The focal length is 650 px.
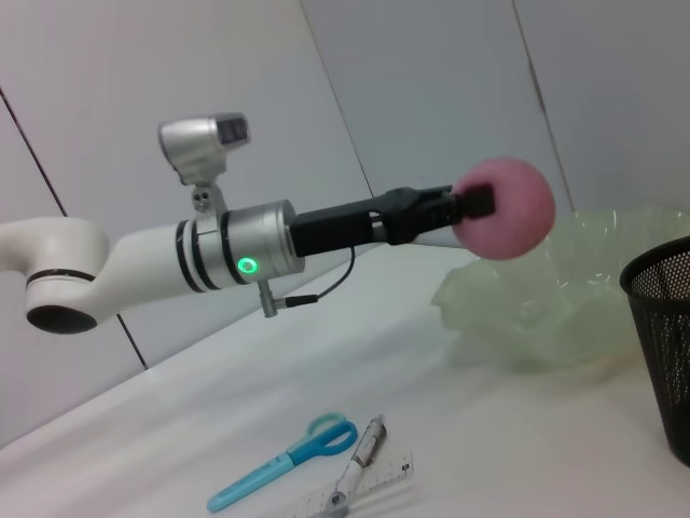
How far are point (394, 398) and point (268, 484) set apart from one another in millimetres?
121

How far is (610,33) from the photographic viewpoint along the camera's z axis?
0.527 meters

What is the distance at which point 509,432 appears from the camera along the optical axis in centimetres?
44.2

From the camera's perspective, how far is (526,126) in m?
0.654

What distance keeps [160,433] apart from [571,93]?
508 millimetres

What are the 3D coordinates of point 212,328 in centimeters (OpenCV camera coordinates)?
(-19.5, 9.5, 91.4)

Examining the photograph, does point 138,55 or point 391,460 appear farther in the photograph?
point 138,55

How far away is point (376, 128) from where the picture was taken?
2.977 feet

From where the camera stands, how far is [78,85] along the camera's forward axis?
2.635ft

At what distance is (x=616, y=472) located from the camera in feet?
1.218

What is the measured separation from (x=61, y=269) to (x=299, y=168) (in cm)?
46.9

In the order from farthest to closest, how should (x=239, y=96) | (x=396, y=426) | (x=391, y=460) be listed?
(x=239, y=96) → (x=396, y=426) → (x=391, y=460)

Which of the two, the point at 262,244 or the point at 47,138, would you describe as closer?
the point at 262,244

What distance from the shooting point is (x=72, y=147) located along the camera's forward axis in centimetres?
80.9

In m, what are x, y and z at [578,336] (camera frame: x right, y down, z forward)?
(0.159, 0.053, 0.462)

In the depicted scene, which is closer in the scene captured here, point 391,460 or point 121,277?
point 391,460

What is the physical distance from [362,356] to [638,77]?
346 millimetres

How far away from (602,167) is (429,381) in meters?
0.251

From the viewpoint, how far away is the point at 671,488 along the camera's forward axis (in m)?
0.345

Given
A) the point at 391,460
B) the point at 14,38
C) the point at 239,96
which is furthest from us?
the point at 239,96

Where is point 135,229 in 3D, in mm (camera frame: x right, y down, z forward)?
(-283, -41, 855)

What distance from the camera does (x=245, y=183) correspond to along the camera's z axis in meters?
0.915

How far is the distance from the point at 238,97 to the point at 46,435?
489 millimetres
